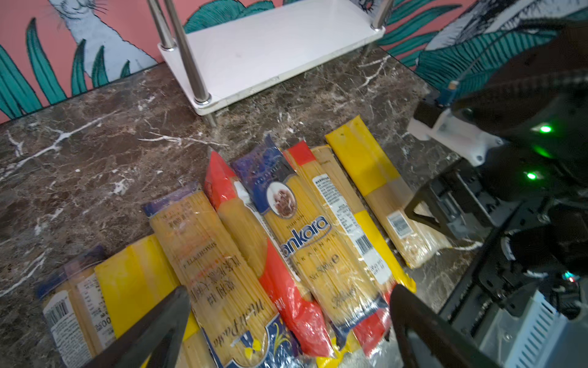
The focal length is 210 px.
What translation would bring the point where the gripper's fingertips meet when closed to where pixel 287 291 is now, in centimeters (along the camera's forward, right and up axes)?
(16.1, -0.1, -8.1)

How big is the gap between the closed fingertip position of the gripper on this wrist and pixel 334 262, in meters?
0.18

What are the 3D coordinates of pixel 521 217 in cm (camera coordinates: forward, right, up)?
(36.8, 41.8, -6.6)

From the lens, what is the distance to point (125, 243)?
1.040 ft

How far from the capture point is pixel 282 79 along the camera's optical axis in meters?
0.42

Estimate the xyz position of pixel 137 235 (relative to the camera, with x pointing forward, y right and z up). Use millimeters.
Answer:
(323, -235, -85)

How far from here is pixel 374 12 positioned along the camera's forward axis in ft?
2.06

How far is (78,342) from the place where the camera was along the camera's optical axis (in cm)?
23.5

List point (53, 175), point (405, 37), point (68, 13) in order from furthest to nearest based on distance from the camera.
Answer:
point (405, 37)
point (68, 13)
point (53, 175)

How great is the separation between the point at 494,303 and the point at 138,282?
519 millimetres

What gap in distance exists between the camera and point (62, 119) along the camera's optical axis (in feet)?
1.32

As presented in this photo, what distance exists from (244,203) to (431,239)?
30.2 cm

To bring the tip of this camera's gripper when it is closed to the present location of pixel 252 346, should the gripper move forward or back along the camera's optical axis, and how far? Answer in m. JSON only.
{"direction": "forward", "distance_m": 0.128}

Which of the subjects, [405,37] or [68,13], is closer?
[68,13]

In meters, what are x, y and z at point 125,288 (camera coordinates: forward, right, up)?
(0.260, -0.205, -0.131)

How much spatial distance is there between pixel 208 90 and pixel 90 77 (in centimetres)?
30.6

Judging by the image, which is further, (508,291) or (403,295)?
(508,291)

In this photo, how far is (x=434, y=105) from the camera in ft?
0.81

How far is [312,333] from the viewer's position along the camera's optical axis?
241 mm

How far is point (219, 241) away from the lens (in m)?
0.28

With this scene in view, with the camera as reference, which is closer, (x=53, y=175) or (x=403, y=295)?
(x=403, y=295)

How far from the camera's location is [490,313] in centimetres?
31.3

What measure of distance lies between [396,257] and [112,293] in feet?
1.33

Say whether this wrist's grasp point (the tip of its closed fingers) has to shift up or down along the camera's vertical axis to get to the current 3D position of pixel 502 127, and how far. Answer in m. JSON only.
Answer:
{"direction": "up", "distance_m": 0.085}

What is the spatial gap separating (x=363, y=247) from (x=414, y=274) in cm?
12.0

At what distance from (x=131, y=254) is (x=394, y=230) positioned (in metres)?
0.39

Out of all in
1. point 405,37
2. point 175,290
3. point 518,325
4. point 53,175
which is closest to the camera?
point 175,290
